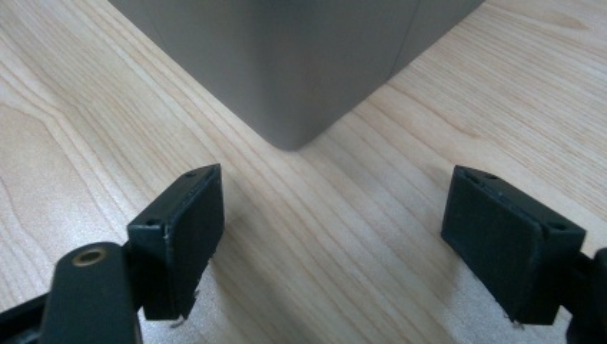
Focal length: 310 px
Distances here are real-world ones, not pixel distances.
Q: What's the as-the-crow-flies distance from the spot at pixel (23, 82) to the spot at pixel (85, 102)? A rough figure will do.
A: My estimate is 5 centimeters.
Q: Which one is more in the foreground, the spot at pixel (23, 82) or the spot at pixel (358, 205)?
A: That would be the spot at pixel (358, 205).
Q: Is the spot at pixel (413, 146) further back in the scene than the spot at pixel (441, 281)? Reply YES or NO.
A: YES.
